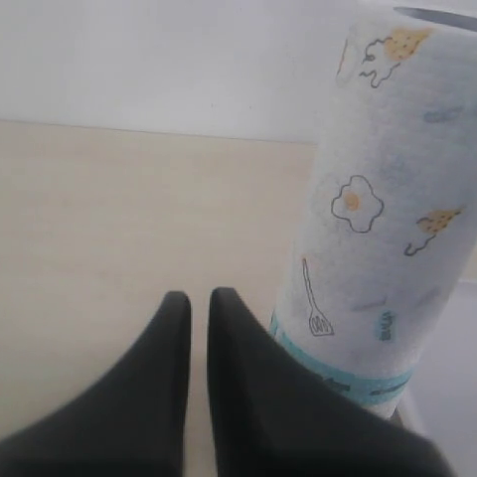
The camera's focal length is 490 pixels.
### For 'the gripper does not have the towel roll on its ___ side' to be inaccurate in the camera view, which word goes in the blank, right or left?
right

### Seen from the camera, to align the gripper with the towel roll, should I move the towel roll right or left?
left

